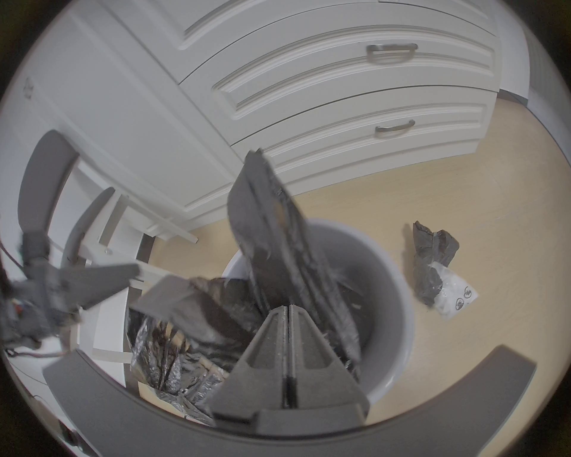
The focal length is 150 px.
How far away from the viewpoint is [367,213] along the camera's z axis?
0.399 metres

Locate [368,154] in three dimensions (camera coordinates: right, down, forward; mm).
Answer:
(227, -202, 366)

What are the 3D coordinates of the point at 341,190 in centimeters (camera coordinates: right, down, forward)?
(17.8, -12.1, 46.5)

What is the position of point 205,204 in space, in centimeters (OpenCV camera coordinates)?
(-29.5, -9.2, 52.9)

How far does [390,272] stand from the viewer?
0.125m

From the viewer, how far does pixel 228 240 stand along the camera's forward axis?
576 mm

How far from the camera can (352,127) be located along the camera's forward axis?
30.3cm

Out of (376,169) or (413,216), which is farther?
(376,169)

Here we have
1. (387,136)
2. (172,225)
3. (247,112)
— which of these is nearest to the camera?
(247,112)

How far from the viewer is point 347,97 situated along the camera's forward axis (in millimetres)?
240

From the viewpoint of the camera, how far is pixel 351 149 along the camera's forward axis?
35.4 centimetres

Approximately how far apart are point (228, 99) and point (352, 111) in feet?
0.849

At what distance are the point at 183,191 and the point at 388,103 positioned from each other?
632 millimetres

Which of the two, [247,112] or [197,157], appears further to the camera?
[197,157]

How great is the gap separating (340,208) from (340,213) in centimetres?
2.0

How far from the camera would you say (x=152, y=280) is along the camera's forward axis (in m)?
0.233

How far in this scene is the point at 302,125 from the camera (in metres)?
0.302

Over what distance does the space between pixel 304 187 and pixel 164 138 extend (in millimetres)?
432

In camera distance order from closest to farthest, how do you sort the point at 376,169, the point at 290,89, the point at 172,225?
the point at 290,89, the point at 376,169, the point at 172,225

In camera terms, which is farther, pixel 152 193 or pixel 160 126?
pixel 152 193

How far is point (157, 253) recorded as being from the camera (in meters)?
0.819

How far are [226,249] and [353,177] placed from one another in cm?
51.4

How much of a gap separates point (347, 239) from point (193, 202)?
1.806ft
